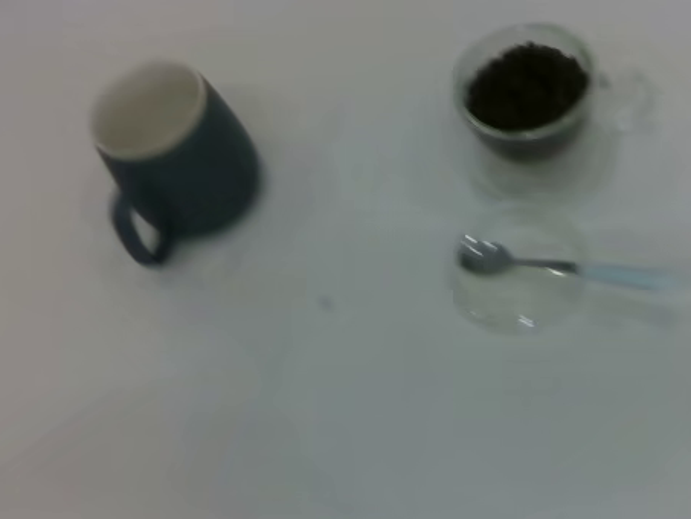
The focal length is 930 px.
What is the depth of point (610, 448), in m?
0.514
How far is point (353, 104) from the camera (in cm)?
65.7
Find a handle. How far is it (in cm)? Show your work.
Position in the image: (638, 278)
Edges: (580, 268), (670, 283)
Apparent size = √((670 - 580)² + (283 - 268)²) = 91 px
True size ≈ 5.4 cm
Distance = focal length × true size / apparent size = 930 × 5.4 / 91 = 55.2 cm
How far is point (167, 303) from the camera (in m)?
0.615
